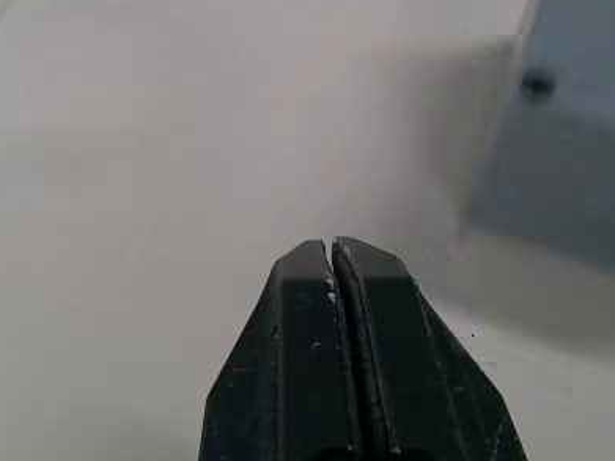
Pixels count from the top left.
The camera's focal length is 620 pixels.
please estimate depth for the spot at pixel 474,398
(Unit: centimeters) Leave out the unit.
6.3
Tell me the distance from the viewpoint to the spot at pixel 535,43. (Unit: centimeters) Leave out the unit.
12.5
Less than 20 centimetres between the lens and the spot at pixel 585,36? Return a boolean.
true
Measured from the camera, is the spot at pixel 3,59 farther than the spot at pixel 537,19? Return a boolean.
true
Please tell me the depth of the spot at pixel 480,225 as seen from the camera. (Unit: centimeters) Leave out the unit.
16.0
Depth estimate for the spot at pixel 606,258, please. (Unit: centimeters) Leave out the unit.
15.3
